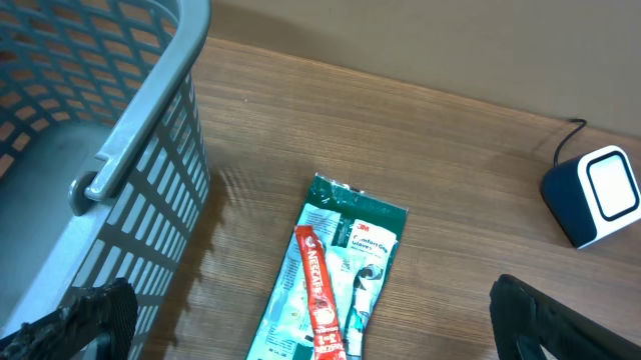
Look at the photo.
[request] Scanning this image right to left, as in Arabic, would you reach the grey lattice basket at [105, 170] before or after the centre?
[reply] After.
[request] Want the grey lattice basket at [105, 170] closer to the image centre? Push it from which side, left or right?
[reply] Left.
